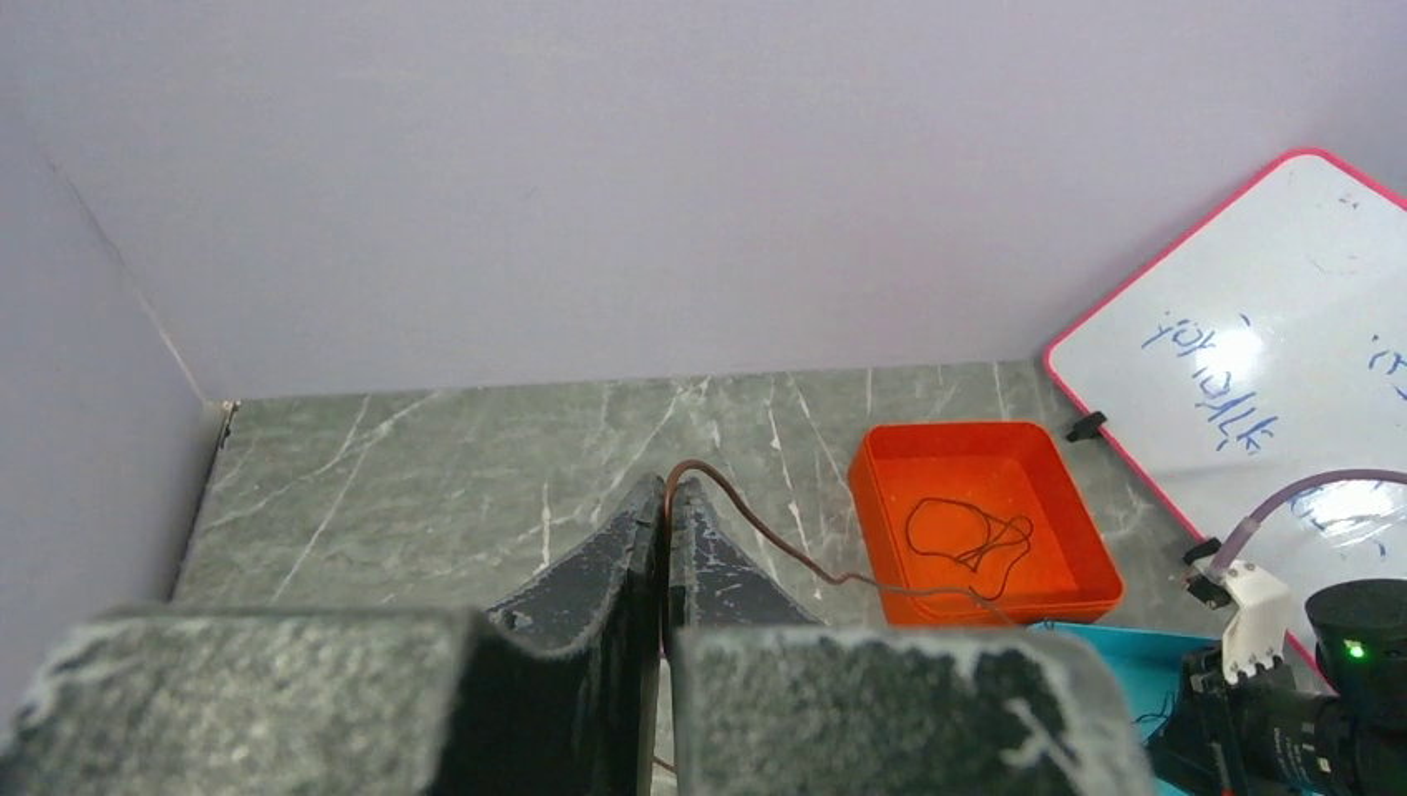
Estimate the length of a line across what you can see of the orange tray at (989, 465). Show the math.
Physical size ≈ 20.0 cm
Edges: (860, 521), (1092, 521)
Size in the image = 1092 − 860 = 232 px
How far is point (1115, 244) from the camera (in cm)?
70.3
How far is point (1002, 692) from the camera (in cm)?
3.2
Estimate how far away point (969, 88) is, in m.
0.550
